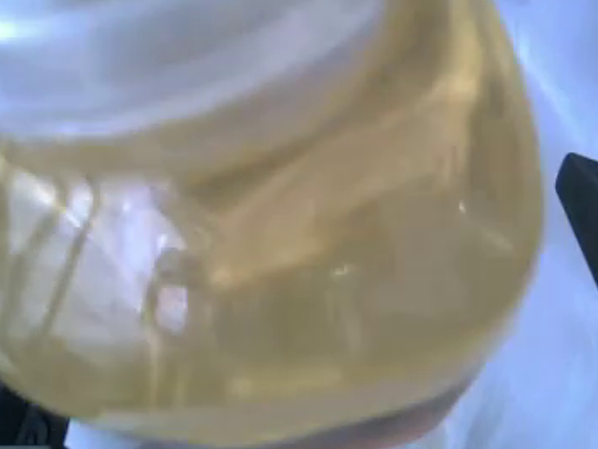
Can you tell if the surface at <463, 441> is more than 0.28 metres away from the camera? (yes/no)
no

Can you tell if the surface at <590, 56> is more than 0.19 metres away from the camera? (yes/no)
no

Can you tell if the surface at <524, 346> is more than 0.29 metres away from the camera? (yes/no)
no

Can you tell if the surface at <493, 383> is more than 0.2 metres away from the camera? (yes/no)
no

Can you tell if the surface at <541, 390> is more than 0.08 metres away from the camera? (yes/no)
yes

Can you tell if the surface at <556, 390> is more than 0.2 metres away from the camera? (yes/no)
no

